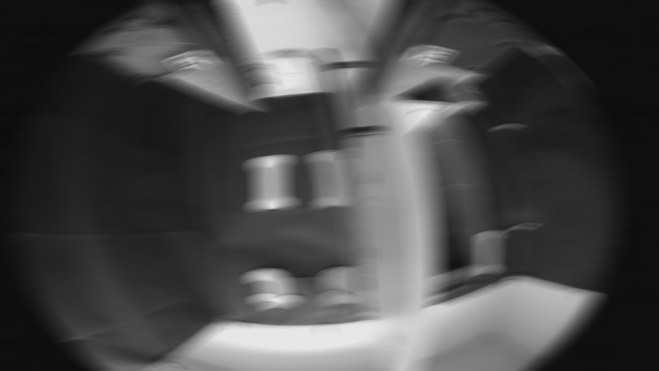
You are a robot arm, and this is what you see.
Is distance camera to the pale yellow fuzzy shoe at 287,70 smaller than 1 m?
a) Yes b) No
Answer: a
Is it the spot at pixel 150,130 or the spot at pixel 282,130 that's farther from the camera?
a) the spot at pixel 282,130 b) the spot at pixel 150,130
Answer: a
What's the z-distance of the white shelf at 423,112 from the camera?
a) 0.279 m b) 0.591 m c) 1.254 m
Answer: b
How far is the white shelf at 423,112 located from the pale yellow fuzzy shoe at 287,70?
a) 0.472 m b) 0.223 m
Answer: a
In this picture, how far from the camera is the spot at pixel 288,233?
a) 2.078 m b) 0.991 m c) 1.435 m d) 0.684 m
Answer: b
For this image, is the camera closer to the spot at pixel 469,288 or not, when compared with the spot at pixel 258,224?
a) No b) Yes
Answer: b
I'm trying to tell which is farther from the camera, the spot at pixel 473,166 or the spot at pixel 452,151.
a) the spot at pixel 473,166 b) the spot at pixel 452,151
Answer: b
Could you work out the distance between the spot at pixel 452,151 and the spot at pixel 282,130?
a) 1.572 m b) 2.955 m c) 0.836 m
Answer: c
